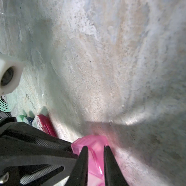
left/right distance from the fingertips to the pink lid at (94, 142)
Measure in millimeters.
1 mm to the right.

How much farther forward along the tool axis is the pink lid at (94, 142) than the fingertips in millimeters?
Around 10 mm.

